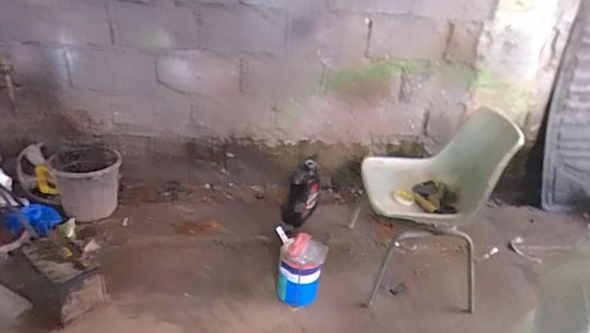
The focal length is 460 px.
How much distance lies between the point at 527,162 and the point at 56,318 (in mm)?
2246

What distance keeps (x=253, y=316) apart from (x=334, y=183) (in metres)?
1.010

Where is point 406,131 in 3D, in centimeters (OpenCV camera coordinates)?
(56.4, -17.6, 232.2)

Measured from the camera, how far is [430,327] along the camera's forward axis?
171.2 centimetres

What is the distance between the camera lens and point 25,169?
7.068 feet

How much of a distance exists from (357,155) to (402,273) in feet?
2.310

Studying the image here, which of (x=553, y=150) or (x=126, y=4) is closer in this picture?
(x=126, y=4)

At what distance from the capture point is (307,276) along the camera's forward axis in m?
1.695

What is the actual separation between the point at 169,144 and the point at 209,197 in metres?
0.362

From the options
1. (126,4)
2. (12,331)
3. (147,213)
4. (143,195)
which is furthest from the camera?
(143,195)

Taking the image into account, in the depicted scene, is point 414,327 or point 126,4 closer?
point 414,327

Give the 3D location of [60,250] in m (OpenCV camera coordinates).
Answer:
(-0.862, 0.309, 1.688)

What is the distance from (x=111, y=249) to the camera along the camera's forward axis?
196.9 centimetres

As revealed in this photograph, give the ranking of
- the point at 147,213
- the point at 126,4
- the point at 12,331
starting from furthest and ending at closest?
the point at 147,213
the point at 126,4
the point at 12,331

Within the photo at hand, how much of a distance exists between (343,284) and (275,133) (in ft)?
2.744

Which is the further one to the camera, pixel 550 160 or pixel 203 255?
pixel 550 160

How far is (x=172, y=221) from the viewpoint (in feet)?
7.098

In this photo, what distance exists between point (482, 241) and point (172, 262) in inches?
54.56

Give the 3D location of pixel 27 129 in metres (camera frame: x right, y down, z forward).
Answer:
(-1.262, -0.176, 2.174)

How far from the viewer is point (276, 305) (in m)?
1.719

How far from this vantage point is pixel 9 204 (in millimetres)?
1864

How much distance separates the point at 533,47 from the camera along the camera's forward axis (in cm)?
204.8

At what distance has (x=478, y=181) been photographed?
5.532ft
